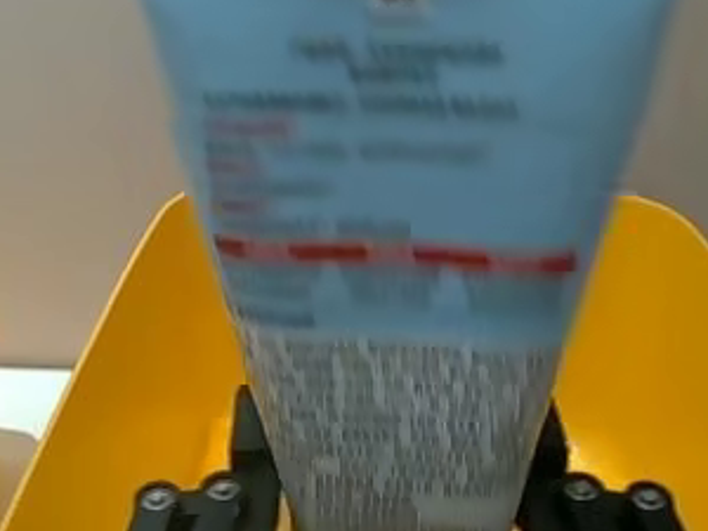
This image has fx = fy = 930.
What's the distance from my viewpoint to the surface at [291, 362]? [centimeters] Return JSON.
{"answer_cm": 13.0}
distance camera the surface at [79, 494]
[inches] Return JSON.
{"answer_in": 9.6}
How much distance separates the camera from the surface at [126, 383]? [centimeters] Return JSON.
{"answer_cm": 29.2}
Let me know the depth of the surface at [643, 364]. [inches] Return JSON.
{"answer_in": 14.6}
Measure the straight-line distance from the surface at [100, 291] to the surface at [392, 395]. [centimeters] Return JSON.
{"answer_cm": 33.2}
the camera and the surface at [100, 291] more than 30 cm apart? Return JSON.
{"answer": true}
